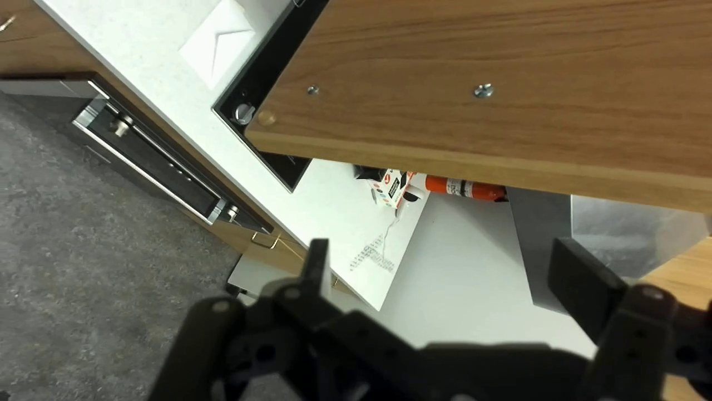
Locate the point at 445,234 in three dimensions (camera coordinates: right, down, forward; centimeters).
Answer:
(30.8, 11.9, 143.8)

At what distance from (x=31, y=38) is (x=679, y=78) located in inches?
39.74

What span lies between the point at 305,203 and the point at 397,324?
0.594m

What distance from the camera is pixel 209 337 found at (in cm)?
9.7

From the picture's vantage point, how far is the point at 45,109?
116.7 cm

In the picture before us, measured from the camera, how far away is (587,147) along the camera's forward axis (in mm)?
146

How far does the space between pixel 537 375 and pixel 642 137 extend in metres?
0.099

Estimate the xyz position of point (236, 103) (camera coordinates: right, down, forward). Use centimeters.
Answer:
(-24.9, -20.0, 83.6)

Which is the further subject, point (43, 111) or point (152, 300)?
point (152, 300)

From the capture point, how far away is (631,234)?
585 mm

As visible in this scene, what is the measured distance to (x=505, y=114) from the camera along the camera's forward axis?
16.9 centimetres

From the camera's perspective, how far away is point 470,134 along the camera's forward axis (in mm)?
172

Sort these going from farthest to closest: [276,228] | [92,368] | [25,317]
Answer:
[92,368] → [25,317] → [276,228]

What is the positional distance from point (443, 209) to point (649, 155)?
1.366m

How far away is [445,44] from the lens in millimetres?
206

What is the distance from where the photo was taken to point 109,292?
1.585 m

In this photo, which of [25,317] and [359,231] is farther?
[25,317]

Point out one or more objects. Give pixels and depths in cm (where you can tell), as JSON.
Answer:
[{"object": "black cooktop", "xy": [261, 89]}, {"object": "oven handle", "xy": [144, 175], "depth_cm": 101.9}, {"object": "red extinguisher", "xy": [466, 190], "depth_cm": 139.7}, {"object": "white counter", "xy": [333, 223], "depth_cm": 113.3}, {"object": "wooden cabinet", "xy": [473, 111], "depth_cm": 17.7}]
